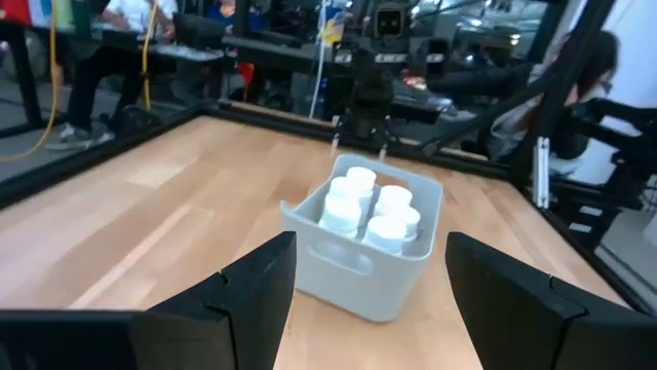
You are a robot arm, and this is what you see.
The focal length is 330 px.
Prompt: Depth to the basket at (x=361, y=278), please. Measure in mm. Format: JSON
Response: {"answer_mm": 290}

